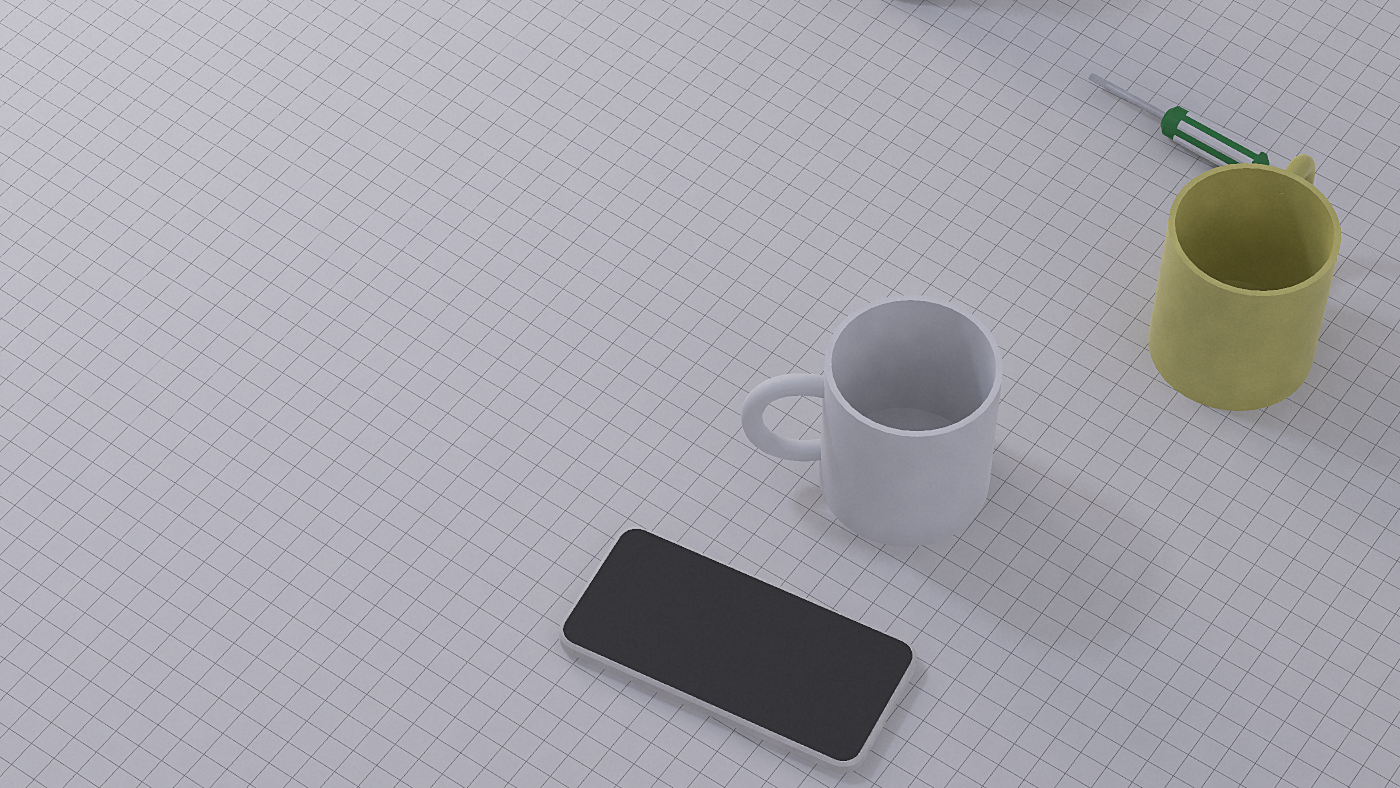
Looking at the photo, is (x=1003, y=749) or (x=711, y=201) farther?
(x=711, y=201)

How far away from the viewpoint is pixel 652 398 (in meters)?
1.635

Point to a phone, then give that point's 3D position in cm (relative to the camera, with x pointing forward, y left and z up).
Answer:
[739,649], at (154.2, -1.8, -11.3)

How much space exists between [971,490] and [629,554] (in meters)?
0.157

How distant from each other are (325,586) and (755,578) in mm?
194

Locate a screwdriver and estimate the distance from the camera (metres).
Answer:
(1194, 131), 1.715 metres

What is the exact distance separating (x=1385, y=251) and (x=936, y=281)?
220 mm

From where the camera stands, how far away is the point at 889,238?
1694 mm

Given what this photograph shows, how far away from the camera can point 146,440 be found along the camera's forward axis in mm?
1620

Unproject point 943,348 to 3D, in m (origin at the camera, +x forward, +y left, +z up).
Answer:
(1.585, -0.111, 0.021)

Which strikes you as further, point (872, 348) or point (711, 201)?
point (711, 201)

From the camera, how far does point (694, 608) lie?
1.555 metres

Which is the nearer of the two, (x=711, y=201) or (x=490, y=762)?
(x=490, y=762)

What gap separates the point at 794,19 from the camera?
1.781 m

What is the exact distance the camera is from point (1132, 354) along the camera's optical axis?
5.420ft

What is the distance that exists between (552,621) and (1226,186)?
0.373 meters

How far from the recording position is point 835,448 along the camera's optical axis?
1.557 meters

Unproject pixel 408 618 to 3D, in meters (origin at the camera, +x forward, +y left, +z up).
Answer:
(1.561, 0.131, -0.101)

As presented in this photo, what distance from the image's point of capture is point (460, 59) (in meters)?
1.764
